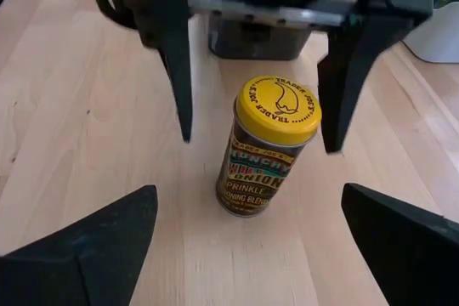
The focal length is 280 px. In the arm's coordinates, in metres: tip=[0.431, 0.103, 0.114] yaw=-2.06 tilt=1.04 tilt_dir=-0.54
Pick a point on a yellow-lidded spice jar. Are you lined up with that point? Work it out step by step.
Yellow-lidded spice jar: at (277, 106)
Spot straight below the gripper: (219, 277)
Offset right in the image ≈ 0.021 m
Offset up in the image ≈ 0.059 m
Image right, in the arm's axes = (cos(yaw), sin(yaw)) = (cos(-2.06), sin(-2.06)) = (-0.470, -0.883)
Image up, in the arm's axes = (-sin(yaw), cos(yaw)) = (0.883, -0.470)
Move = offset right × image right + offset up × image up = 0.021 × (-0.470, -0.883) + 0.059 × (0.883, -0.470) = (0.042, -0.046) m
Target = tip + move = (0.431, 0.103) + (0.042, -0.046) = (0.473, 0.057) m
Length of the move = √(0.042² + (-0.046)²) = 0.062 m
Lined up (within 0.02 m)? 0.062 ≥ 0.02, so no
